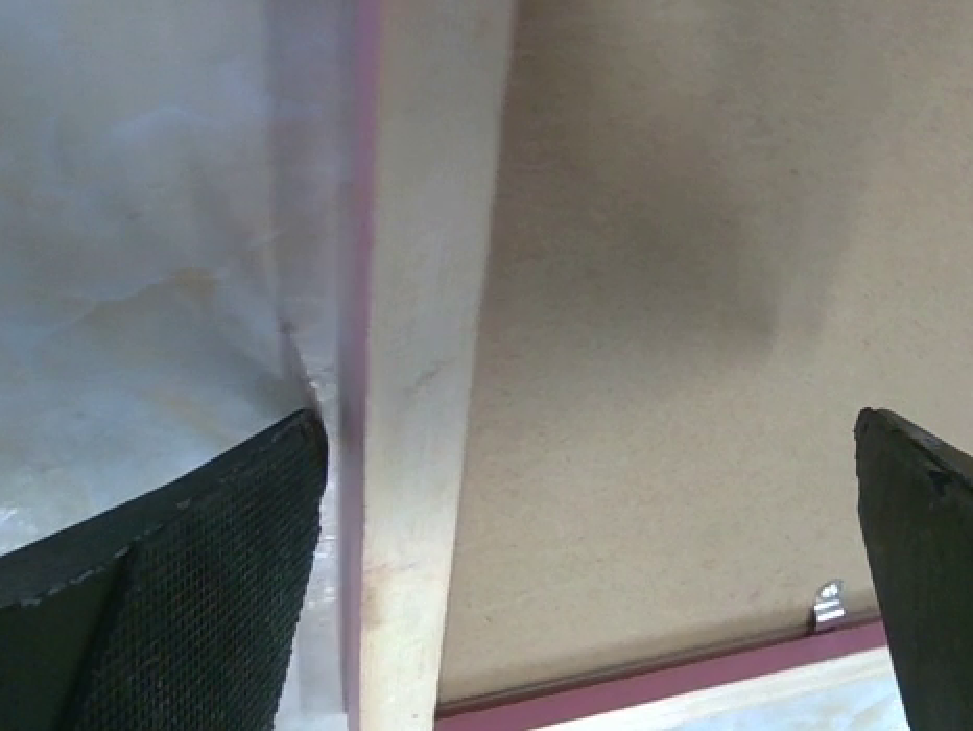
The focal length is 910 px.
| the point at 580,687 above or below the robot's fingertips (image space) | below |
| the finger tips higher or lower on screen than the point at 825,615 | higher |
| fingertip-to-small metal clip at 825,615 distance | 121 millimetres |
